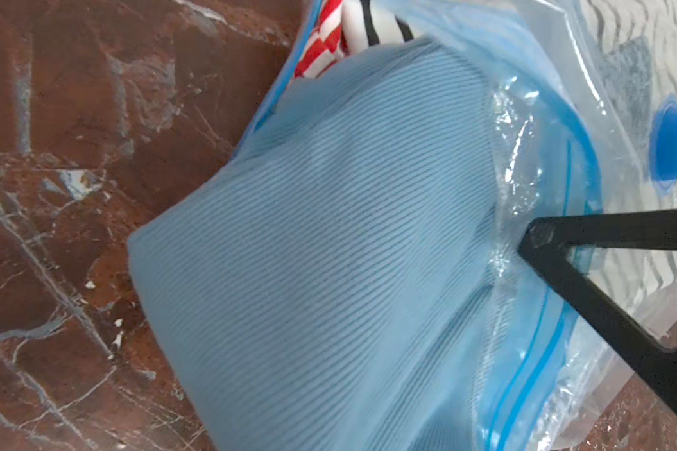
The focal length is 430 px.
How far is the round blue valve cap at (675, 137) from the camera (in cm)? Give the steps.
Physical size ≈ 4.7 cm
Edge pixels: (675, 102), (675, 181)
Size in pixels = 181 − 102 = 79 px
Depth = focal length × physical size ÷ size in pixels = 430 × 4.7 ÷ 79 = 25.6 cm
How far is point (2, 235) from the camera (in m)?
0.138
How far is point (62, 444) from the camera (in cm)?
14.6
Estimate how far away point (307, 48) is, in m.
0.166
